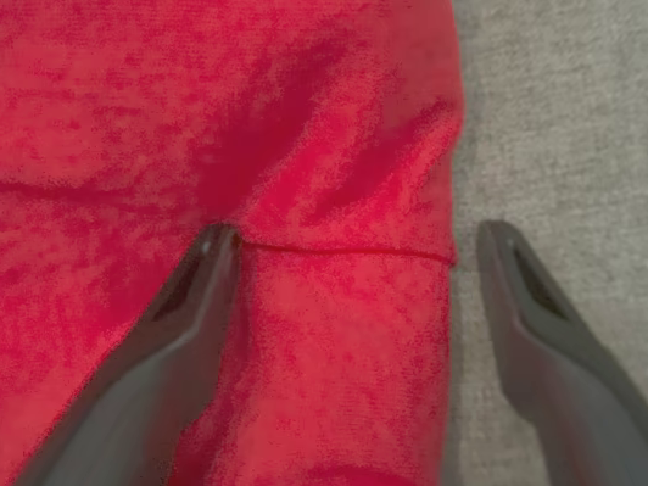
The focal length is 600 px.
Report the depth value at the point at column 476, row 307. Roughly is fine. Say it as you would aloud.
Ten centimetres
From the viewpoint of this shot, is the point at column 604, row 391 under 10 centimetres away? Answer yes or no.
Yes
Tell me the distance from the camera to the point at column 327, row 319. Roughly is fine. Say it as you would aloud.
Ten centimetres
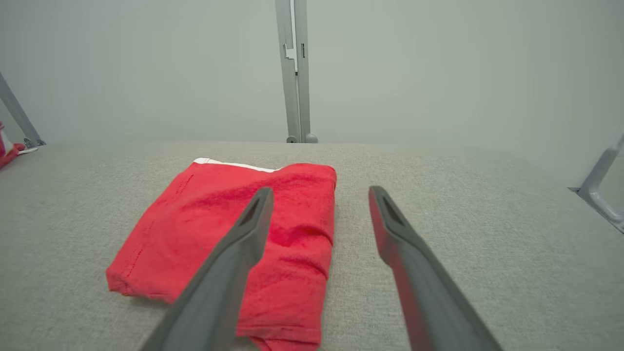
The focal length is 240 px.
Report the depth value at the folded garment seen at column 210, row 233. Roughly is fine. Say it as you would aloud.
Nineteen centimetres
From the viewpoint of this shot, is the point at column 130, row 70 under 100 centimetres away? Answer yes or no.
Yes
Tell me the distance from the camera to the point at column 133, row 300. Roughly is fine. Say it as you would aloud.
Nineteen centimetres
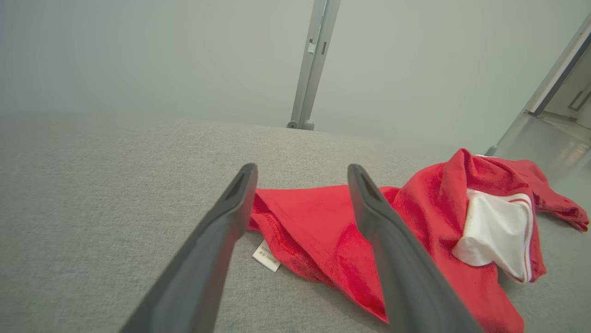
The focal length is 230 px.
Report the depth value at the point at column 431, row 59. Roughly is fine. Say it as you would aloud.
Seventy-two centimetres
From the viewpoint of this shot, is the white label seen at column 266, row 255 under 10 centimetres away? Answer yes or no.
No
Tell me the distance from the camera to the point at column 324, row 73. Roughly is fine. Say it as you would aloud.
Sixty-eight centimetres
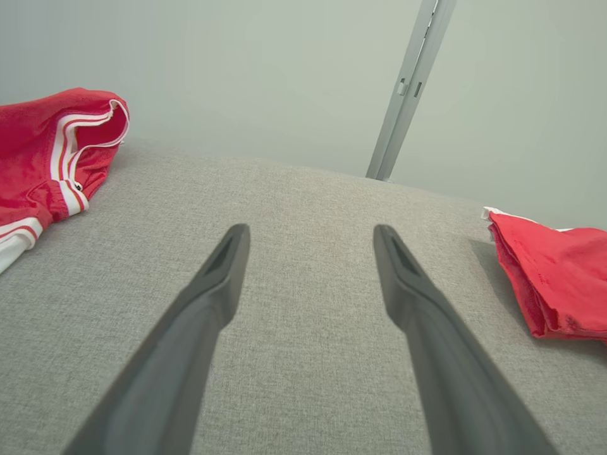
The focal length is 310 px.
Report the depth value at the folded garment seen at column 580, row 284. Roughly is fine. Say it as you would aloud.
Twenty-six centimetres
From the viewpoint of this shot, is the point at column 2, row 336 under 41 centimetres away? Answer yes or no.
Yes
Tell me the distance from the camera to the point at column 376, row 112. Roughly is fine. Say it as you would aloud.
Seventy-one centimetres
